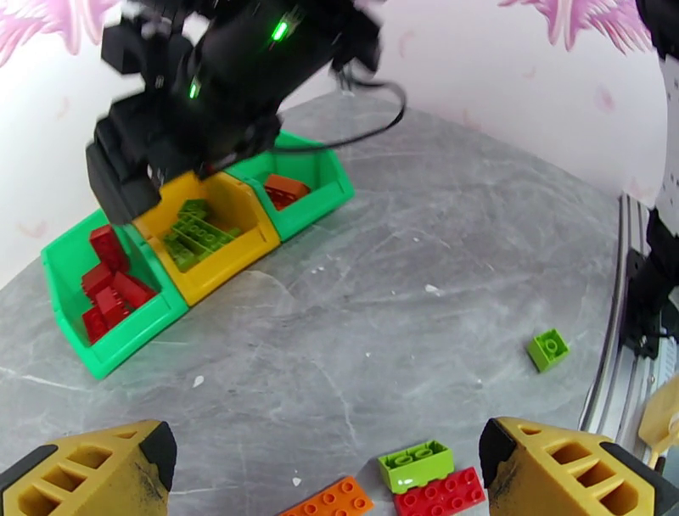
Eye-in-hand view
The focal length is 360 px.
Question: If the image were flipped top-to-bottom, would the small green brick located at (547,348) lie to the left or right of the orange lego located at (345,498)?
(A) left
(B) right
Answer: (B) right

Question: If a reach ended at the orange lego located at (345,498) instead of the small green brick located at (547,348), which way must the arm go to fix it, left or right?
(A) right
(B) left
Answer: (A) right

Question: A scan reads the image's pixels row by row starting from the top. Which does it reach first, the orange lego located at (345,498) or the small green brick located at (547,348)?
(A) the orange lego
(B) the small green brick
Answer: (B) the small green brick

